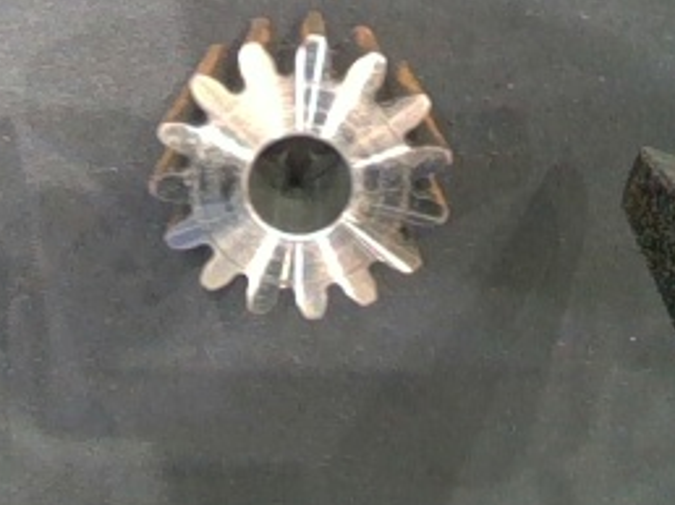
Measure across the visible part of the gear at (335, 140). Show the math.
Physical size ≈ 4.1 cm
Edge pixels: (212, 247), (412, 74)
Apparent size = √((412 − 212)² + (247 − 74)²) = 264 px
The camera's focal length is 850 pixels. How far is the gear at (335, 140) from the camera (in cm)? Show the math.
Distance from the camera = focal length × physical size ÷ apparent size = 850 × 4.1 ÷ 264 = 13.2 cm
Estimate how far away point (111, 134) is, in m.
0.15
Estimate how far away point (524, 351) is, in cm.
15.3
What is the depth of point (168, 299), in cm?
15.6
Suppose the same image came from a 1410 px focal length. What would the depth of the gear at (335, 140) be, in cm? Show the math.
Distance from the camera = focal length × physical size ÷ apparent size = 1410 × 4.1 ÷ 264 = 21.9 cm
